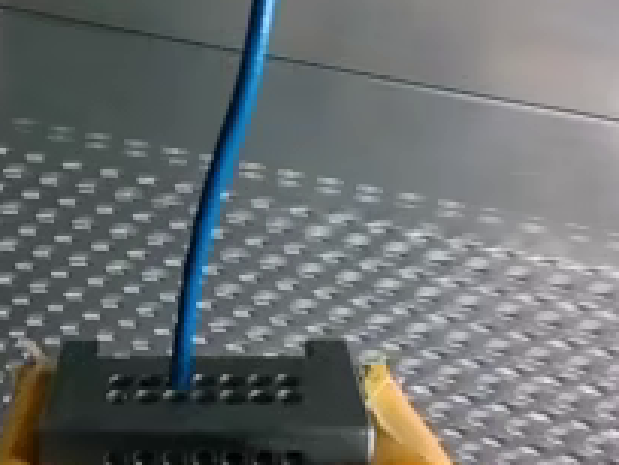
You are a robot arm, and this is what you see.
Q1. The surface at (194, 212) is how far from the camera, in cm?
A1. It's roughly 46.8 cm from the lens.

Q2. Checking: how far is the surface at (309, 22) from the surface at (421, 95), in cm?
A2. I'd say 6.4 cm.

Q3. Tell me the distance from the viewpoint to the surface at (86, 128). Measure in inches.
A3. About 18.0 in from the camera.

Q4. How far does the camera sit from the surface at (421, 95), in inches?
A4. The depth is 17.8 in.

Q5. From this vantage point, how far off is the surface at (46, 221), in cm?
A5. Close to 47.1 cm.

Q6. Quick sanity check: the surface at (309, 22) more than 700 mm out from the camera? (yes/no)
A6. no

